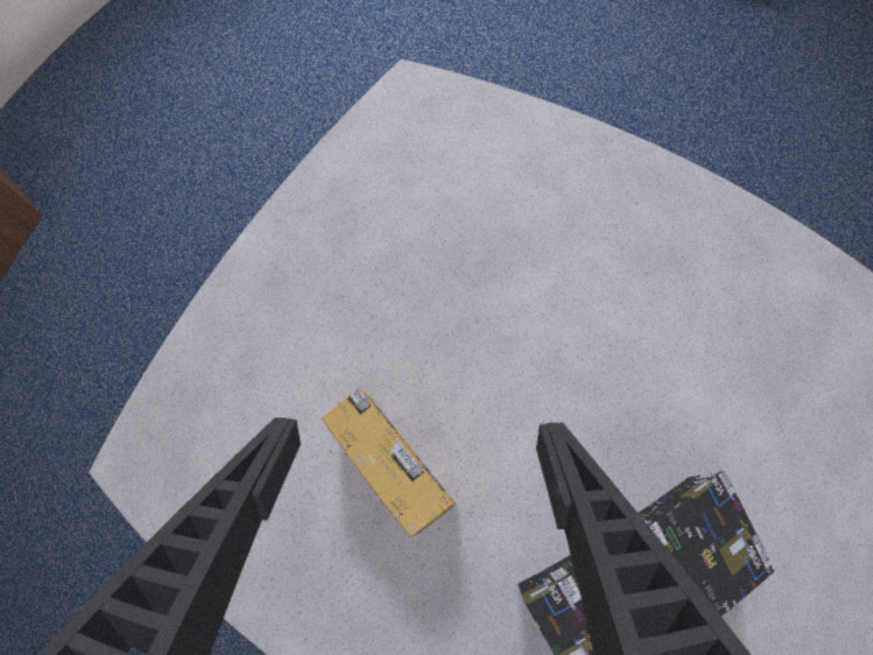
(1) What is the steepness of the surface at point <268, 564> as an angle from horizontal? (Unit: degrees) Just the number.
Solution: 0
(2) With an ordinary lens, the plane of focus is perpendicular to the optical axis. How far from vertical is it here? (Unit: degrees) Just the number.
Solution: 68
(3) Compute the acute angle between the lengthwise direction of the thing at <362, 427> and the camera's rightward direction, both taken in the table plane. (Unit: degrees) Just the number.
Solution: 51
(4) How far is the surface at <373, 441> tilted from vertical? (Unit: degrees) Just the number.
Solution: 90
